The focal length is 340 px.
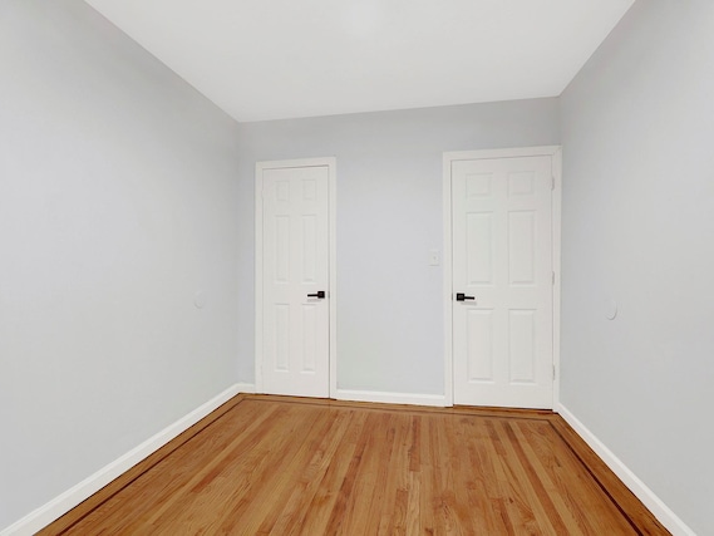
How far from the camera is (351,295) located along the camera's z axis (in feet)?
10.1

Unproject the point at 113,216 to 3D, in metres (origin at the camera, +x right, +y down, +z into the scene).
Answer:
(-1.40, -0.30, 2.02)

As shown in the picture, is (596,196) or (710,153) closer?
(710,153)

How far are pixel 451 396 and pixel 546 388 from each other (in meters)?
0.79

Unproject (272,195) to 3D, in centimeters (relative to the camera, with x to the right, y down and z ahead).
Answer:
(-78, -69, 321)

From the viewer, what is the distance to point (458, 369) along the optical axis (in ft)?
9.45

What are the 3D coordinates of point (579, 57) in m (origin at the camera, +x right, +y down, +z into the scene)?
(1.49, -1.41, 2.18)

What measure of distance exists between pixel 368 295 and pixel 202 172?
1.72 m

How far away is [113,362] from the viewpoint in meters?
2.01

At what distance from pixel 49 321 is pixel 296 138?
227cm

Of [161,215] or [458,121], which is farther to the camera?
[458,121]

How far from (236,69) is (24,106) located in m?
1.27

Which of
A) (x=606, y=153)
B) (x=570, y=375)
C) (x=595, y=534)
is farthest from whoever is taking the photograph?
(x=570, y=375)

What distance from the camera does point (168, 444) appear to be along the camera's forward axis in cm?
238

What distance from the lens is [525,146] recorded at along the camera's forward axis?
2.75 meters

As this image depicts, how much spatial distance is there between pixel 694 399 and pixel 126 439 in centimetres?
295

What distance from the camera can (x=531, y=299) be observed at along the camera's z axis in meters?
2.76

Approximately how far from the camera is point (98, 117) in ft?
6.30

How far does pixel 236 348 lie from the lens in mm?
3274

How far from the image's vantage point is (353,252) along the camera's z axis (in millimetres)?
3067

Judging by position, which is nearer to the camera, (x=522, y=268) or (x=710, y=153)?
(x=710, y=153)

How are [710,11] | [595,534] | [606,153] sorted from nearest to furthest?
[710,11] < [595,534] < [606,153]

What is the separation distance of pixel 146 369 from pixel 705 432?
2.93 m
